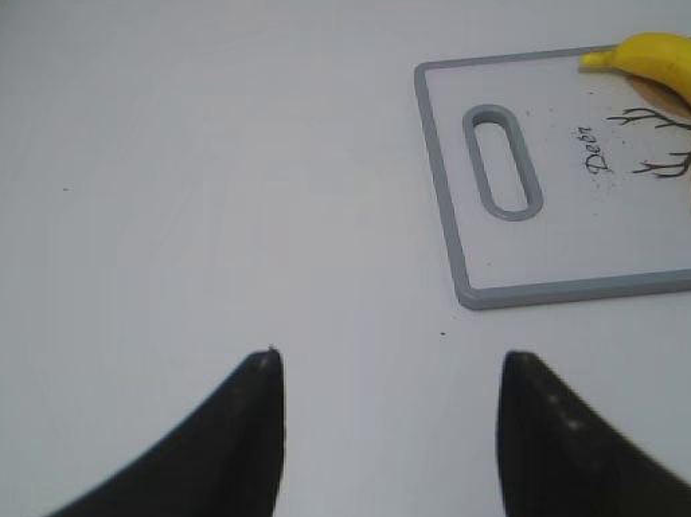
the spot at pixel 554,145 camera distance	45.0 cm
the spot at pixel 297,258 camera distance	41.9 cm
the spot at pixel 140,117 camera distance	51.1 cm
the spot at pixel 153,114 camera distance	51.2 cm
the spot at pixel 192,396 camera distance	36.9 cm
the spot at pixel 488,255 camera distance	40.0 cm
